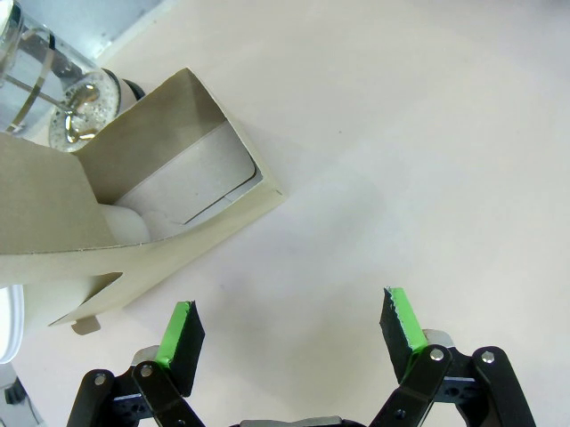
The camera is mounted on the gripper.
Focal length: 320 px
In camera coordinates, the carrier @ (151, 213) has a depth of 26 centimetres.
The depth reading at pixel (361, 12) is 25 centimetres.
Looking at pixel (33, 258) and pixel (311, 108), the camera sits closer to pixel (33, 258).
